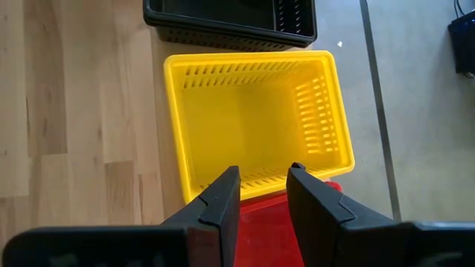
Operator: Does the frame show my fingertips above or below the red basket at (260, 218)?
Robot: above
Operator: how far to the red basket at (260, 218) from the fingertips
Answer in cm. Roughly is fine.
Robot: ~16 cm
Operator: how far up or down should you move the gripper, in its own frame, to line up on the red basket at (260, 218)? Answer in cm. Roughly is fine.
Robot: 12 cm down
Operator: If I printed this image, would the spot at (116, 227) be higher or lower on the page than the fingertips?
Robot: lower
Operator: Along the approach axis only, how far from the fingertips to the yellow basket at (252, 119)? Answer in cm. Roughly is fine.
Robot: ~17 cm
